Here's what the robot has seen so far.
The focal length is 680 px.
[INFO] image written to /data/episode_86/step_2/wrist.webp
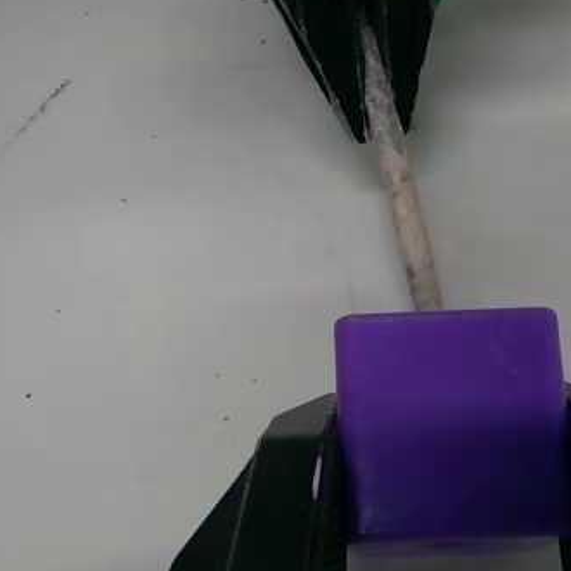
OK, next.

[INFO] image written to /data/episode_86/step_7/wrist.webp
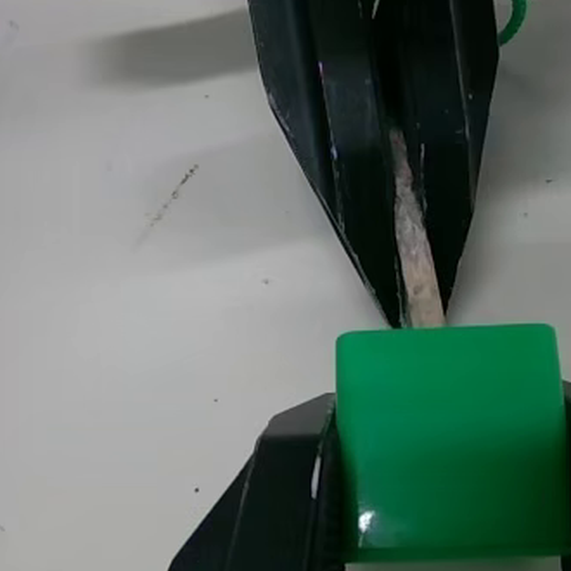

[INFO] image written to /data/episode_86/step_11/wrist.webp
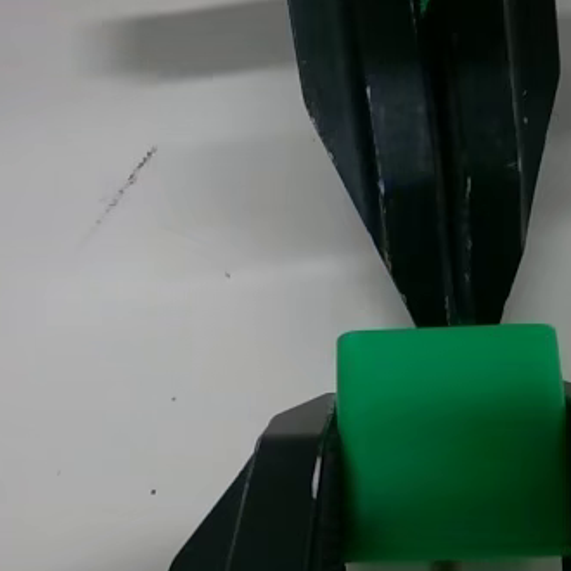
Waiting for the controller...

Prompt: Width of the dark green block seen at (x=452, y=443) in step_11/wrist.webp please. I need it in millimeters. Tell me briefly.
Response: Just about 26 mm.

